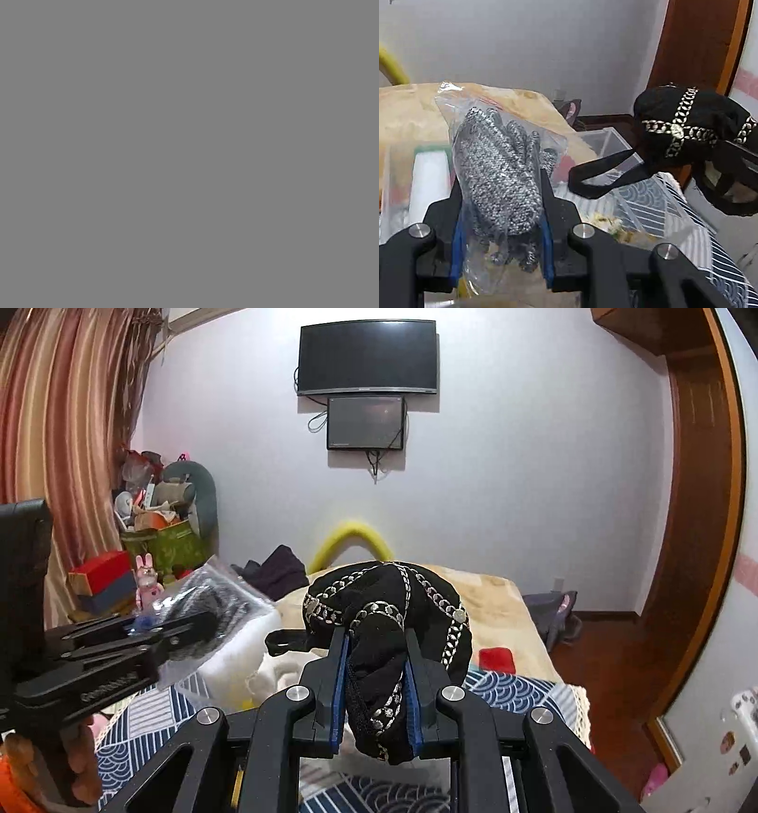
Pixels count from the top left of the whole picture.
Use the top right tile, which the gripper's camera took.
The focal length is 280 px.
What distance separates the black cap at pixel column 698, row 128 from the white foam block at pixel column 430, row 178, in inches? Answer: ~7.5 in
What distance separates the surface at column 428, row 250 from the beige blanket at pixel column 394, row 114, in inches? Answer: ~24.1 in
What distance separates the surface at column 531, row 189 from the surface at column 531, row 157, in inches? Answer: ~0.6 in
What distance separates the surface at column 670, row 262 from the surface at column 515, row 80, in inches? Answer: ~68.4 in
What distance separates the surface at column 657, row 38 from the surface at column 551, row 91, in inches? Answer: ~42.0 in
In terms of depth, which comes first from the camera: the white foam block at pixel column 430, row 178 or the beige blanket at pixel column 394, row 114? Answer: the white foam block
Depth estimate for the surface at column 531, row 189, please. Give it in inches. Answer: ~4.0 in
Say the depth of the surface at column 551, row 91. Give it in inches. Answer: ~75.7 in
